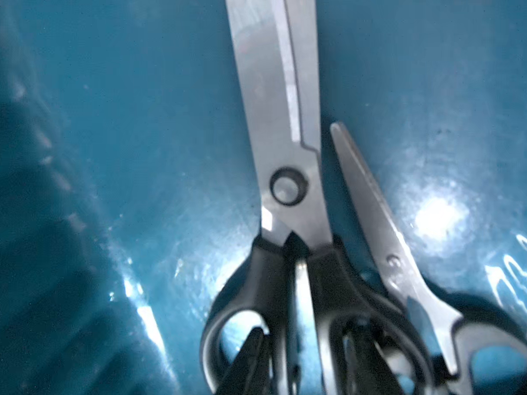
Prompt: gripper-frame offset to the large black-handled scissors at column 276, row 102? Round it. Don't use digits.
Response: zero inches left, three inches up, zero inches forward

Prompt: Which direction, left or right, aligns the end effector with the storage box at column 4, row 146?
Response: left

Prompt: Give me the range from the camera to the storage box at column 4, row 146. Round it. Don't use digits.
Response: three inches

